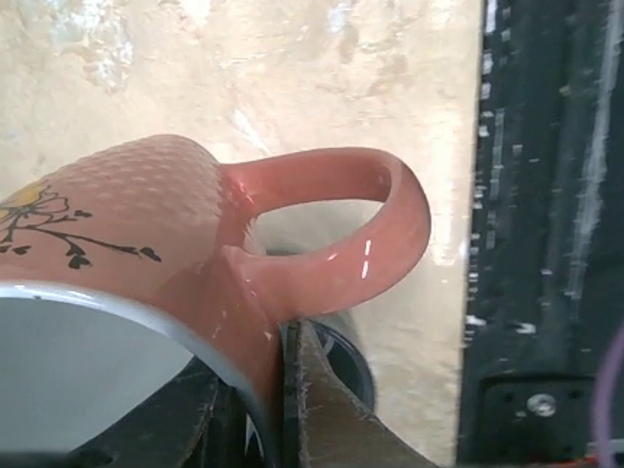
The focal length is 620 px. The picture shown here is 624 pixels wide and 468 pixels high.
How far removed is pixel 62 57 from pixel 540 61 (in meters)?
0.235

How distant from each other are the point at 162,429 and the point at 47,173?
0.878ft

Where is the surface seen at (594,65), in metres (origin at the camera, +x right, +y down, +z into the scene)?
(0.141, -0.084, 0.312)

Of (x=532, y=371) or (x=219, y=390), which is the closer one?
(x=219, y=390)

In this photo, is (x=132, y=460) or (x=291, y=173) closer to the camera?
(x=132, y=460)

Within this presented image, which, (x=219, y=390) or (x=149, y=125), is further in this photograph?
(x=149, y=125)

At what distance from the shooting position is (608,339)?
367 mm

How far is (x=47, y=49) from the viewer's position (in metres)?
0.295

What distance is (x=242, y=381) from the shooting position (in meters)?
0.100

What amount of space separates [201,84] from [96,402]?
0.186 meters

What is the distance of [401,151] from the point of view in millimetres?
326

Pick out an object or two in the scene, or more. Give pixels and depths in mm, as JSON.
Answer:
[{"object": "pink mug", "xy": [113, 238], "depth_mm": 108}]

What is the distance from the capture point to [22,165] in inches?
12.33

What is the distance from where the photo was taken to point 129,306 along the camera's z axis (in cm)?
9.4

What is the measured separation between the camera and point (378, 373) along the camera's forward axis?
0.372m

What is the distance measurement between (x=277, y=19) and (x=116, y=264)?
22.5 centimetres

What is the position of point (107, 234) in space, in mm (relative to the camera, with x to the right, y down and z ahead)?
(-36, 0, 108)

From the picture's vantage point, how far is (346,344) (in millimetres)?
263
